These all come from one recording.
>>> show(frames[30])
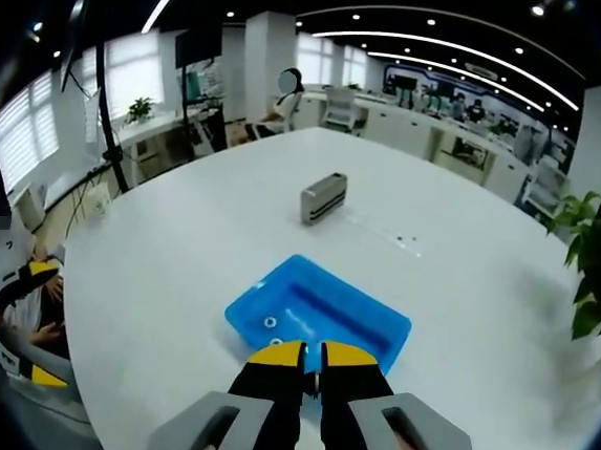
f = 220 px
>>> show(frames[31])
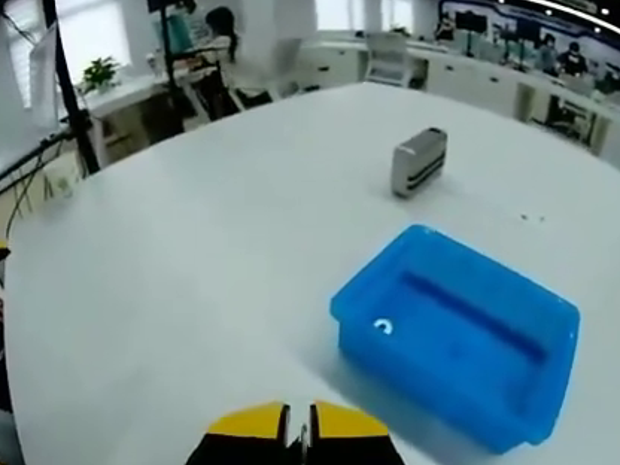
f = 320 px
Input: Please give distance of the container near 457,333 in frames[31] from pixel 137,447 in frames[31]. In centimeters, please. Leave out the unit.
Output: 26.0
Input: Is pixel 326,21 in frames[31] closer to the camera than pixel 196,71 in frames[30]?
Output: Nope.
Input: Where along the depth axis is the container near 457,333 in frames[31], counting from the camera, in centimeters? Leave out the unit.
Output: 22.9
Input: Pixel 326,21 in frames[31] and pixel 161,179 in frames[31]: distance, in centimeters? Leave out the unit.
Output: 564.1
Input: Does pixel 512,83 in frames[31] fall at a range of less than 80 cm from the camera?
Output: Nope.
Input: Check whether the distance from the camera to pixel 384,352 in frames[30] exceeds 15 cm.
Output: Yep.
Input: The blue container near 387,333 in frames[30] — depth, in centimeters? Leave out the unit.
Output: 22.2
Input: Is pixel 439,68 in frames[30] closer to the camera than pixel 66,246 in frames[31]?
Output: Nope.
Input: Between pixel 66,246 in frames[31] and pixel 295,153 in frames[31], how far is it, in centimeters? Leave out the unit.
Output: 39.3
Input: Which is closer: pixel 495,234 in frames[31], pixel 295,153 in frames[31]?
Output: pixel 495,234 in frames[31]
